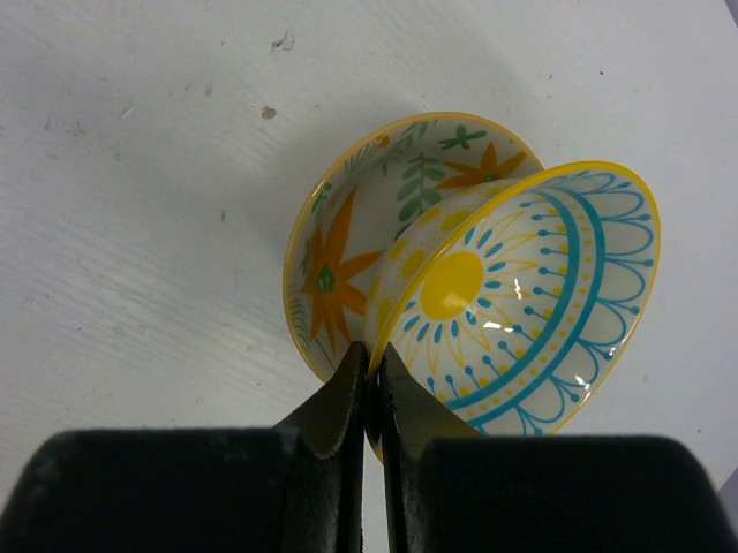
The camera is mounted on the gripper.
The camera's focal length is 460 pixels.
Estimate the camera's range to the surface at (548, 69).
roughly 9 inches
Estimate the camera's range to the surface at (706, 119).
roughly 11 inches
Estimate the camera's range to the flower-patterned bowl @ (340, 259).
roughly 7 inches
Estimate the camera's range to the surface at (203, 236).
roughly 8 inches
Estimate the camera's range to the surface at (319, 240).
roughly 7 inches
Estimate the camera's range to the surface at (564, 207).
roughly 7 inches
